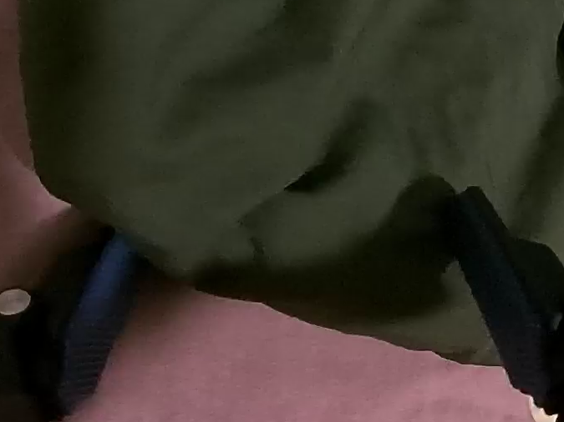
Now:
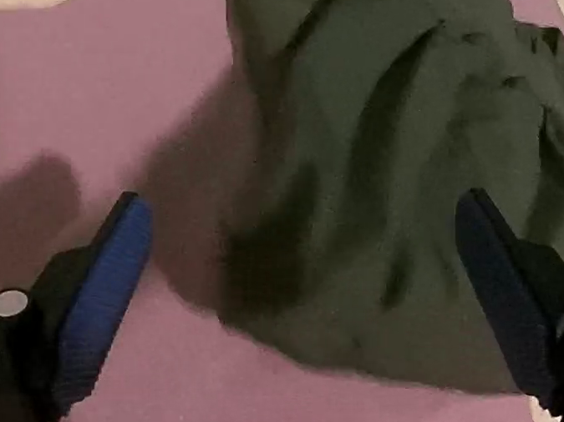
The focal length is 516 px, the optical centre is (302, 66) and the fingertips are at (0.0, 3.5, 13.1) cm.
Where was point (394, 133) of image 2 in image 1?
out of view
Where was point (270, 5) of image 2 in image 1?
out of view
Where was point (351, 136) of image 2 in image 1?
out of view
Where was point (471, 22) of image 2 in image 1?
out of view
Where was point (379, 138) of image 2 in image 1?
out of view
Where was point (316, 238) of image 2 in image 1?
[211, 41]
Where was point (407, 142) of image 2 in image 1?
out of view
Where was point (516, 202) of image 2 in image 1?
[527, 105]
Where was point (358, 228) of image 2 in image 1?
[283, 51]
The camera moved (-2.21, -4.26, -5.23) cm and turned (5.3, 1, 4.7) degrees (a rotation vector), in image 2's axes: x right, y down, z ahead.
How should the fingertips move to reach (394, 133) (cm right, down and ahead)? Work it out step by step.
Match in image 1: out of view, so can't triangulate
Depth ≈ 20.3 cm
Right of the camera = (x − centre x) × depth ÷ focal length = (394 − 302) × 20.3 ÷ 516 = 3.6 cm
Down from the camera = (y − centre y) × depth ÷ focal length = (133 − 66) × 20.3 ÷ 516 = 2.6 cm
Offset = (right, down, depth) − fingertips = (3.6, 2.6, 20.3) − (0.0, 3.5, 13.1) = (3.6, -0.9, 7.2) cm
Would closing now pinch that exact spot? no
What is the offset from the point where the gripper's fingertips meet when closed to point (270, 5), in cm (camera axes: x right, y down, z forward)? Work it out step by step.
Match in image 1: out of view, so can't triangulate
Depth ≈ 23.3 cm
Right of the camera = (x − centre x) × depth ÷ focal length = (270 − 302) × 23.3 ÷ 516 = -1.4 cm
Down from the camera = (y − centre y) × depth ÷ focal length = (5 − 66) × 23.3 ÷ 516 = -2.8 cm
Offset = (right, down, depth) − fingertips = (-1.4, -2.8, 23.3) − (0.0, 3.5, 13.1) = (-1.4, -6.3, 10.2) cm
Would closing now pinch that exact spot? no
